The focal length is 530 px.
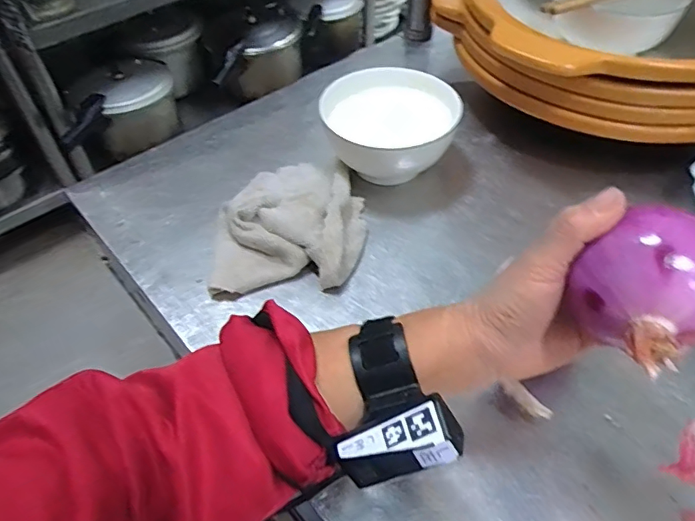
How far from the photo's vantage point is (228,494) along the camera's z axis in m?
0.305

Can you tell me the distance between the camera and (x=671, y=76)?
47.7 cm

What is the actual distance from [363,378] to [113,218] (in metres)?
0.329

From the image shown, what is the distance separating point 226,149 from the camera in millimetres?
590

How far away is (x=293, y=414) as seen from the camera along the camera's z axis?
0.990 feet

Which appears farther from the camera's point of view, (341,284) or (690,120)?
(690,120)

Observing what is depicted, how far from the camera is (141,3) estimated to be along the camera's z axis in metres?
1.334

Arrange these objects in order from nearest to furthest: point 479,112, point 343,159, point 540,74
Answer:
point 540,74 → point 343,159 → point 479,112

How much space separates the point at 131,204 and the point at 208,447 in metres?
0.310

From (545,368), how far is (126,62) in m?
1.658

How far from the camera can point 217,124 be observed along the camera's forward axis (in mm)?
624

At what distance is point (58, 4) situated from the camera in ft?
3.863

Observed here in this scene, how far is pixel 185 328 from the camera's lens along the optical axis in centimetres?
43.7

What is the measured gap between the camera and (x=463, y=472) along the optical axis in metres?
0.359

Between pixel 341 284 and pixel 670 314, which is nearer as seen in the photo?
pixel 670 314

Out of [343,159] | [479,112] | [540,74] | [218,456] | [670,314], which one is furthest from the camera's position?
[479,112]

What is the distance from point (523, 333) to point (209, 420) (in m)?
0.188

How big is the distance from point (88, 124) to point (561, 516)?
143.6 centimetres

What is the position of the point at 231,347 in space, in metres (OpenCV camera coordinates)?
(-0.072, 0.054, 0.329)

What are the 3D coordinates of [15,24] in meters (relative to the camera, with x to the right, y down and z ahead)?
(-0.708, -0.502, 1.132)

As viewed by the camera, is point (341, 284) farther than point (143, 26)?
No

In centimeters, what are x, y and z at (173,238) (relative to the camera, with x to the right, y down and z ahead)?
(-16.6, -2.1, 50.6)

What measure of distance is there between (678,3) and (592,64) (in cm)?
12.6
